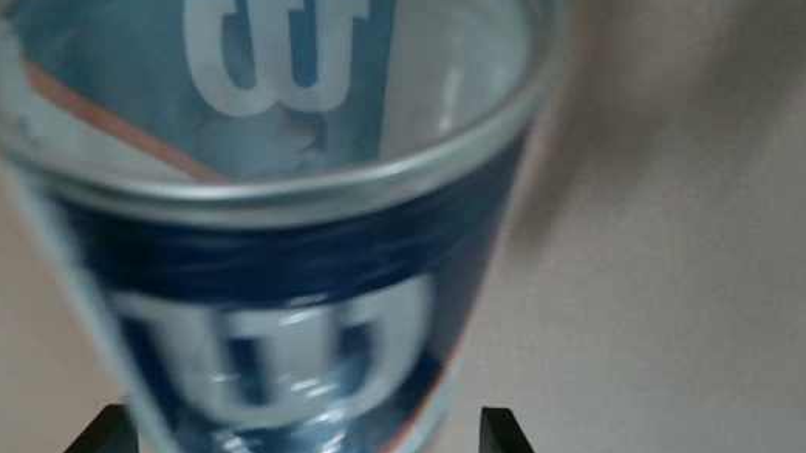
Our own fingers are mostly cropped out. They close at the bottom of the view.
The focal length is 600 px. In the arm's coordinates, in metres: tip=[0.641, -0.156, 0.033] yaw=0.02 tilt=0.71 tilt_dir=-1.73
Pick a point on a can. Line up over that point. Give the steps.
Can: at (256, 95)
Spot straight below the gripper: (307, 443)
Gap right in the picture ≈ -0.012 m
Gap up in the picture ≈ 0.090 m
Picture right, in the arm's axes = (cos(yaw), sin(yaw)) = (cos(0.02), sin(0.02)) = (1.000, 0.020)
Picture up, in the arm's axes = (-sin(yaw), cos(yaw)) = (-0.020, 1.000)
Move = gap right × picture right + gap up × picture up = -0.012 × (1.000, 0.020) + 0.090 × (-0.020, 1.000) = (-0.014, 0.090) m
New position = tip + move = (0.641, -0.156) + (-0.014, 0.090) = (0.627, -0.066) m
Length of the move = √((-0.014)² + 0.090²) = 0.091 m
Already lined up (within 0.02 m)? 0.091 ≥ 0.02, so no
